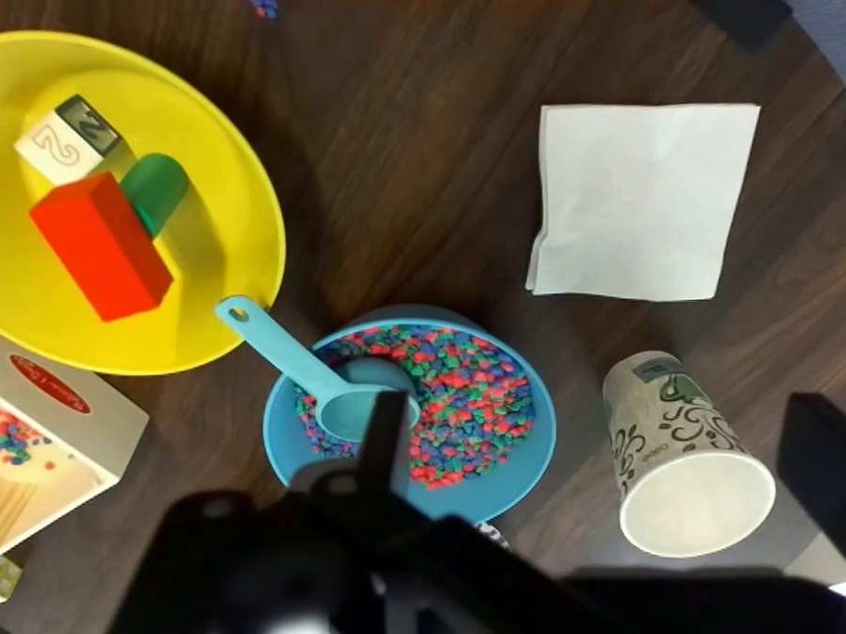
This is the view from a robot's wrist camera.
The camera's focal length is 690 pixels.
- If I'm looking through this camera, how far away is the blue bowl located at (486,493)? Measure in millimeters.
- about 469 mm
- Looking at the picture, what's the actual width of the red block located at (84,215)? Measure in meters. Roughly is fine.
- about 0.04 m
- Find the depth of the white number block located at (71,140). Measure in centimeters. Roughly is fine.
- about 34 cm
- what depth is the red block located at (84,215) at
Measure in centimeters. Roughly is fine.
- about 30 cm
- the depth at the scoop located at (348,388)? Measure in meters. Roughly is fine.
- about 0.39 m
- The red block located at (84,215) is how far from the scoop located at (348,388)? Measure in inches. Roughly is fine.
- about 6 in
